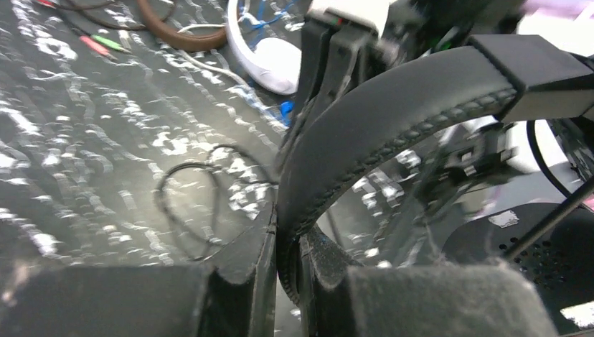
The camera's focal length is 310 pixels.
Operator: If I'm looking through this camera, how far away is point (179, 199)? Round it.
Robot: 42 cm
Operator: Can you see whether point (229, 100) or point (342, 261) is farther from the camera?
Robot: Point (229, 100)
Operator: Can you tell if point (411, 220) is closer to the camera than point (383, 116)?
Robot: No
